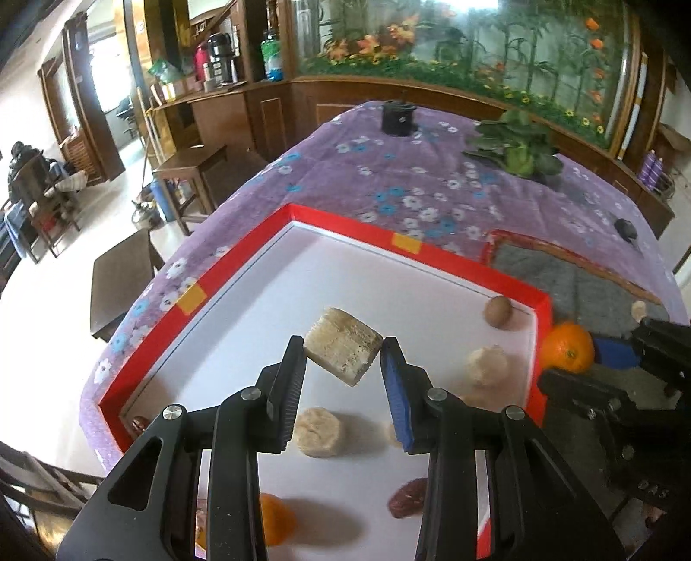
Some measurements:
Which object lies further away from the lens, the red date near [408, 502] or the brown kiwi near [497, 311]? The brown kiwi, it's more distant.
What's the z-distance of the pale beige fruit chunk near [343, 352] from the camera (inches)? 4 in.
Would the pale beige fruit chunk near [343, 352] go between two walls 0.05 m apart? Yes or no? yes
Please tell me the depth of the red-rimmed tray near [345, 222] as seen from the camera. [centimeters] Approximately 24 cm.
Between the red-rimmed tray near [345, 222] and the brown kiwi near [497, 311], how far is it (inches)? Roughly 6 in in a straight line.
